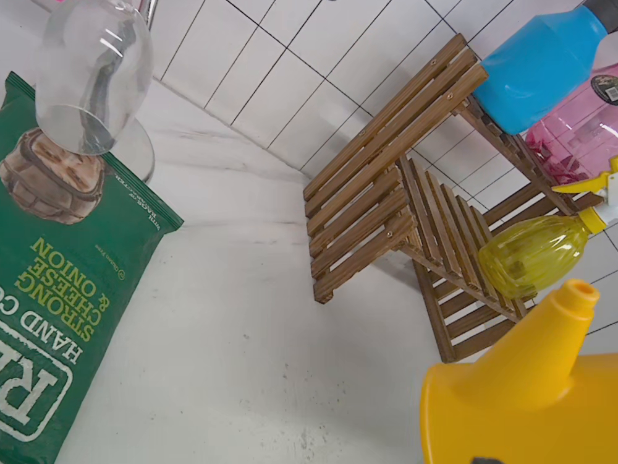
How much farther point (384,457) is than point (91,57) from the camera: 26 cm.
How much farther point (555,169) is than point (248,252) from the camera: 12 cm.
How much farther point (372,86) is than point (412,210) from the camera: 11 cm.
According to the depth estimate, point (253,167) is 61 cm from the camera.
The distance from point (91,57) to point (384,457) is 48 cm.
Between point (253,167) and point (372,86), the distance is 22 cm.
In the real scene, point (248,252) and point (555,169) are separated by 43 cm, point to point.
